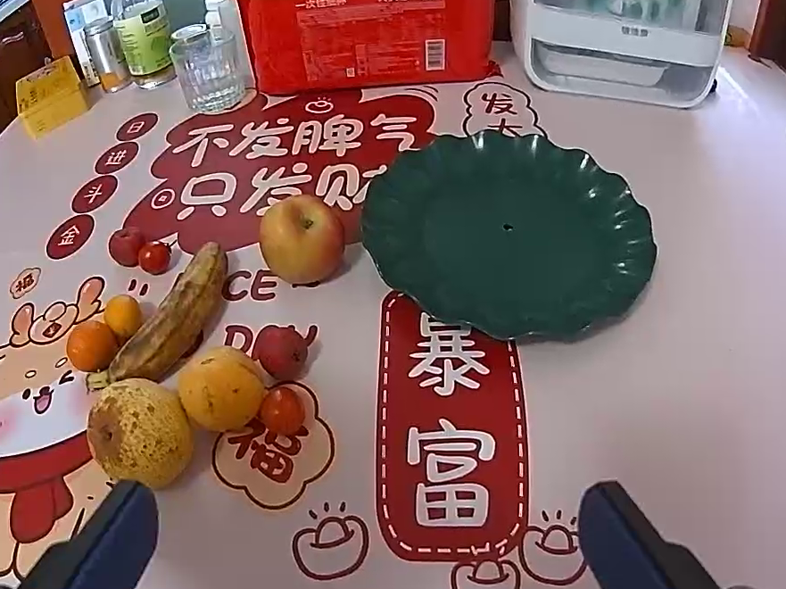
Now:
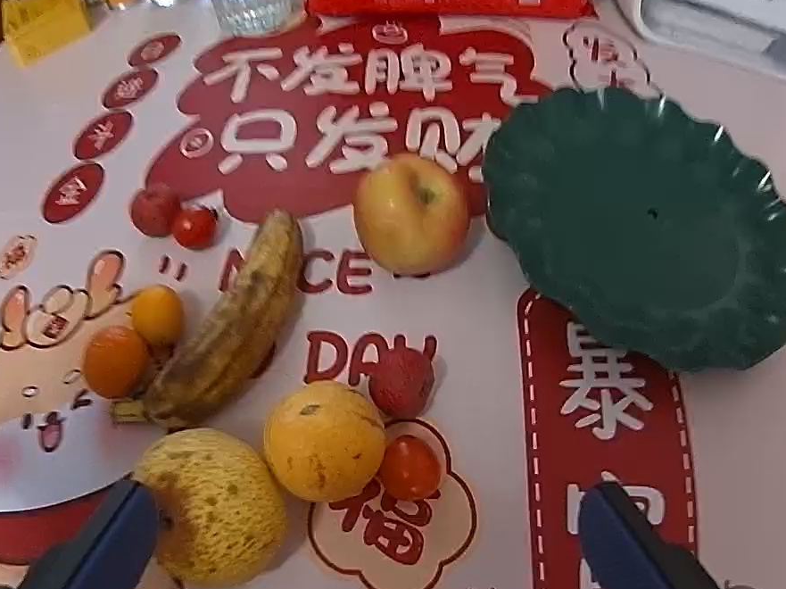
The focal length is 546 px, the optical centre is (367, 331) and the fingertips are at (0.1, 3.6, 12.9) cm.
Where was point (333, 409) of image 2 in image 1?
[222, 360]
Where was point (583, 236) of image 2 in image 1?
[440, 248]
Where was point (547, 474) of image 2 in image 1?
[393, 420]
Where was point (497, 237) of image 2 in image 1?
[373, 255]
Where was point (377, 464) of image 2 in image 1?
[257, 404]
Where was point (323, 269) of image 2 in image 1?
[242, 283]
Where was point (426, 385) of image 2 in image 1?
[301, 356]
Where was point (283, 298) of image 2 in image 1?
[207, 300]
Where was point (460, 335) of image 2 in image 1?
[335, 324]
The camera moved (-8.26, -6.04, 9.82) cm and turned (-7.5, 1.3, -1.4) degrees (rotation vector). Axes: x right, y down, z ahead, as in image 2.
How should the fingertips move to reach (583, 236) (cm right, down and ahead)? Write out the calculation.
Same point in image 1: (440, 248)
Lens distortion: too large to triangulate
Depth by eye ≈ 31.6 cm
Right of the camera ≈ 13.3 cm
Down from the camera ≈ -5.8 cm
From the fingertips = (right, down, depth) - fingertips = (13.3, -5.8, 31.6) - (0.1, 3.6, 12.9) = (13.2, -9.4, 18.7) cm
Between the fingers? no
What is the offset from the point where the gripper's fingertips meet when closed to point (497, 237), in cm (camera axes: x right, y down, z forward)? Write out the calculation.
Same point in image 1: (373, 255)
Lens distortion: small
With the camera's turn undone = (373, 255) rotated by (7.5, -1.3, 1.4) degrees = (363, 180)
Shift in x = 363 - 497 = -134 px
Pixels from centre = 363 - 367 = -4 px
Depth = (focal length * move right - pixels from centre * move ahead) / shift = (546 * (-8.26) - (-4) * 9.82) / (-134) = (-4509.96 - (-39.28)) / (-134) = -4470.68 / (-134) = 33.4 cm
Right of the camera ≈ 8.2 cm
Down from the camera ≈ -5.9 cm
From the fingertips = (right, down, depth) - fingertips = (8.2, -5.9, 33.4) - (0.1, 3.6, 12.9) = (8.1, -9.5, 20.5) cm
Between the fingers? no
